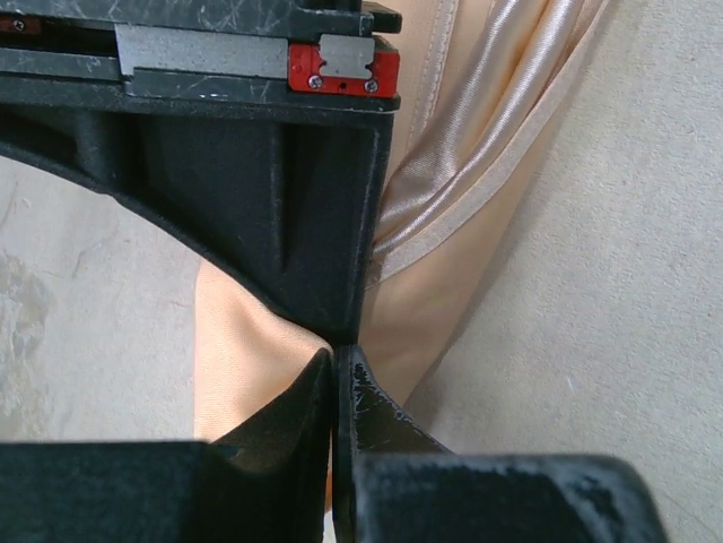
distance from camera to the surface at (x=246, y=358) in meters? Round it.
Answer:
Approximately 0.15m
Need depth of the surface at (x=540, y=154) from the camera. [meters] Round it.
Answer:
Approximately 0.16m
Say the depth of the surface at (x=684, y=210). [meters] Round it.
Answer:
Approximately 0.14m
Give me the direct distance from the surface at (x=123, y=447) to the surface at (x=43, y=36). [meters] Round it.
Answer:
Approximately 0.09m
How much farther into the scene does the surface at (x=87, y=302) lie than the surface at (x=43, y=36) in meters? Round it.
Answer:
Approximately 0.17m
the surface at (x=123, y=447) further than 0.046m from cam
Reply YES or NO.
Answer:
NO
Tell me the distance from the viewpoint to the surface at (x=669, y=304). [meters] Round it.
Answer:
Approximately 0.14m
